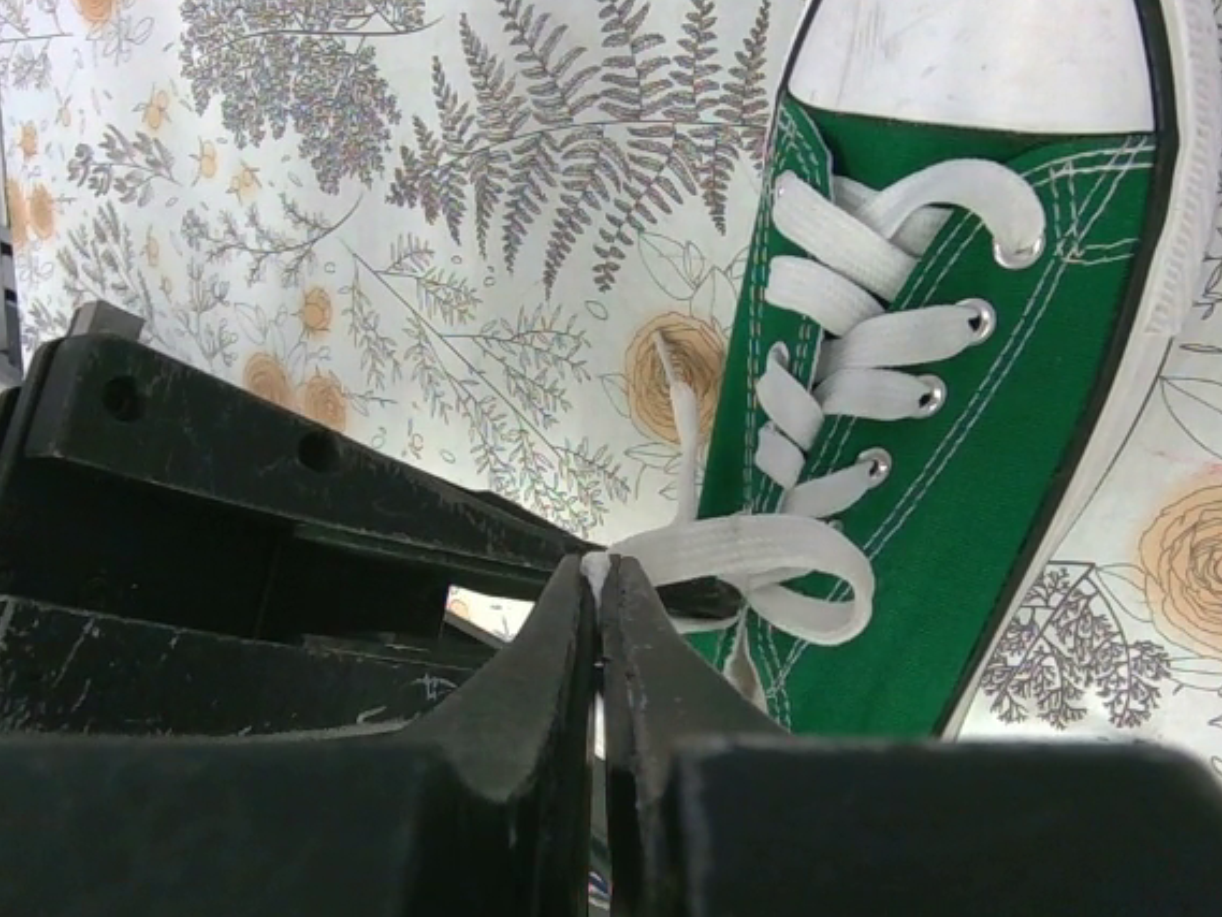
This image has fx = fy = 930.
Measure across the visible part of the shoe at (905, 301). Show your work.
Physical span ≈ 8.7 cm
Edge pixels: (751, 246), (1149, 390)
Span in the image = √((1149 - 751)² + (390 - 246)²) = 423 px
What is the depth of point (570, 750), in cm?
7.5
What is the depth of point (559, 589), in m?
0.13
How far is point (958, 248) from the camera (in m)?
0.18
